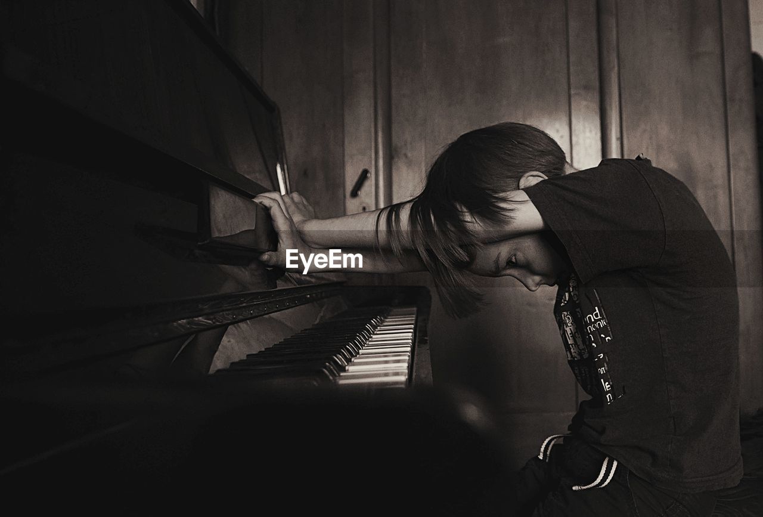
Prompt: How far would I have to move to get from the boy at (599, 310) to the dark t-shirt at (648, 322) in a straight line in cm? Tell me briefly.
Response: It's about 6.1cm.

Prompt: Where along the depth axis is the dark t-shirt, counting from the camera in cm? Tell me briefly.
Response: Close to 80.7cm.

